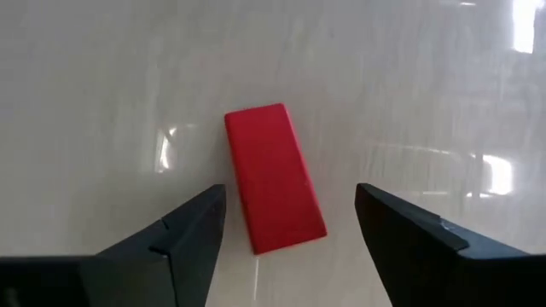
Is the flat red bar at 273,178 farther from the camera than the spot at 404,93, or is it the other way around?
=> The spot at 404,93.
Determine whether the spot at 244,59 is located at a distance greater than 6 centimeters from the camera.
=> Yes.
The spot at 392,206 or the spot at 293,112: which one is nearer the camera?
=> The spot at 392,206.
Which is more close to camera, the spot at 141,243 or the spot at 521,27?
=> The spot at 141,243.
